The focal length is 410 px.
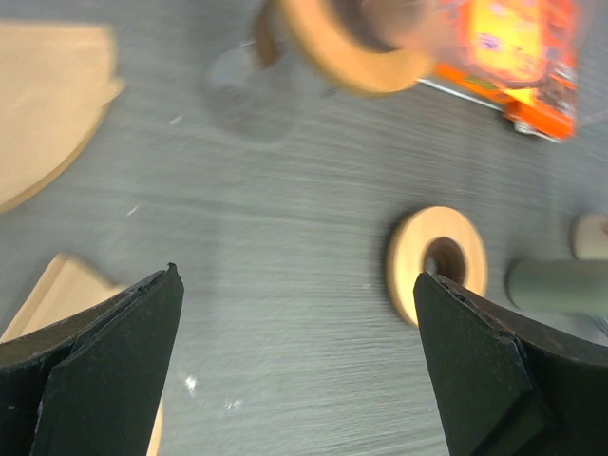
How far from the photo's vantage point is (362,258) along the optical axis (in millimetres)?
369

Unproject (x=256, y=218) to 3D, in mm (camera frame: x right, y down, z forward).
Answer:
(-37, -8, 323)

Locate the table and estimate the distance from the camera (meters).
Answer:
(295, 275), 0.336 meters

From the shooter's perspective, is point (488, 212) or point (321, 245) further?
point (488, 212)

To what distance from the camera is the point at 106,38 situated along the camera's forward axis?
276 mm

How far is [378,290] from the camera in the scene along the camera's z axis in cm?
37.6

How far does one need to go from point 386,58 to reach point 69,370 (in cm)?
19.3

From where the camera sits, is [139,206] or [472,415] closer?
[472,415]

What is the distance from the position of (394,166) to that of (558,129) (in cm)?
23.8

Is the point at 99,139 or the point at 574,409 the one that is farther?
the point at 99,139

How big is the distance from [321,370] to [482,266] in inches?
7.67

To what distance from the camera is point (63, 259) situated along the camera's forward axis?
0.251 m

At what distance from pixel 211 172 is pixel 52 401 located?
24.9cm

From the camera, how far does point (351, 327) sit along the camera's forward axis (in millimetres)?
359

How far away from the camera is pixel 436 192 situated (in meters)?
0.422

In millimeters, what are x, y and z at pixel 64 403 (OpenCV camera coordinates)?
(-44, 32, 75)

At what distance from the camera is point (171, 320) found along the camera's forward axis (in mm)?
137

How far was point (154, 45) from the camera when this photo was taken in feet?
0.967
